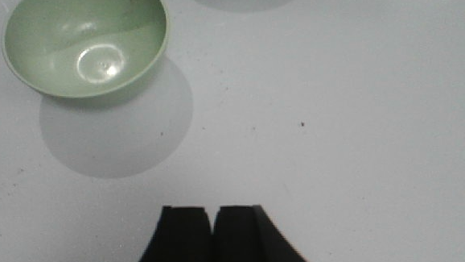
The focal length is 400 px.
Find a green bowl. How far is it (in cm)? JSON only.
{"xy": [87, 34], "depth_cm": 39.4}
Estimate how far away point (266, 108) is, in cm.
35.5
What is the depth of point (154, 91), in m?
0.364
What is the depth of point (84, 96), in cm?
29.8
